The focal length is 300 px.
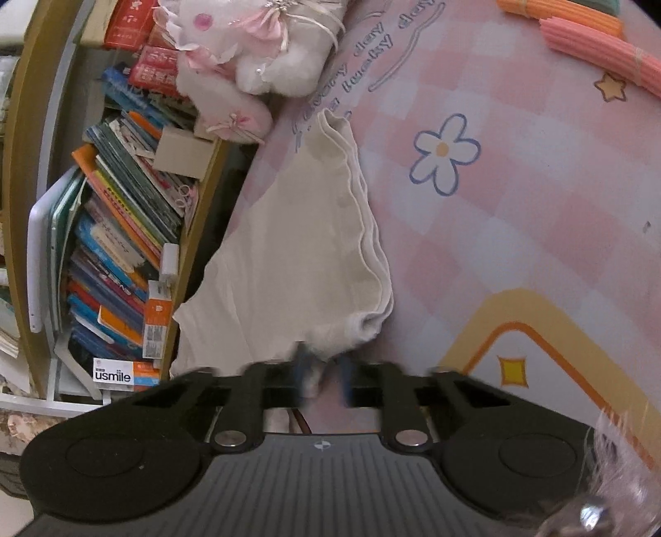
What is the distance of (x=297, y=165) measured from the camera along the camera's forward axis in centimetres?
24.7

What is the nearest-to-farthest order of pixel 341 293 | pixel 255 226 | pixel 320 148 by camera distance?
1. pixel 341 293
2. pixel 320 148
3. pixel 255 226

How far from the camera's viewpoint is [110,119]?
307 millimetres

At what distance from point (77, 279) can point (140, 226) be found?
0.16 metres

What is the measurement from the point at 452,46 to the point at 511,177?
0.09 m

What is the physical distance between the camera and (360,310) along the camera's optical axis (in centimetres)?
16.4

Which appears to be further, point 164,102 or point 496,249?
point 164,102

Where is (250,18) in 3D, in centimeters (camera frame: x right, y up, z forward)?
(-5.6, 21.0, 18.3)

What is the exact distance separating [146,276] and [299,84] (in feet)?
1.37

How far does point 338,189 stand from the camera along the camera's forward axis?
0.20m

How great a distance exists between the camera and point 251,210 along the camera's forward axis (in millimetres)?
315

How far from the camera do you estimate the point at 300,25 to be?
187mm

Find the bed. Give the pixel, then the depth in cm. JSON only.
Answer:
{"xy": [517, 215], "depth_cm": 10.3}

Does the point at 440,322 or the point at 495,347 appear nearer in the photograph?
the point at 495,347

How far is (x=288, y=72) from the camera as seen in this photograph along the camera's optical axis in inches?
8.18

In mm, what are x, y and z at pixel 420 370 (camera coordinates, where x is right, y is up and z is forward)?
(47, -44, 133)

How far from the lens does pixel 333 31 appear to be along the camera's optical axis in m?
0.20

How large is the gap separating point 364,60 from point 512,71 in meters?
0.12
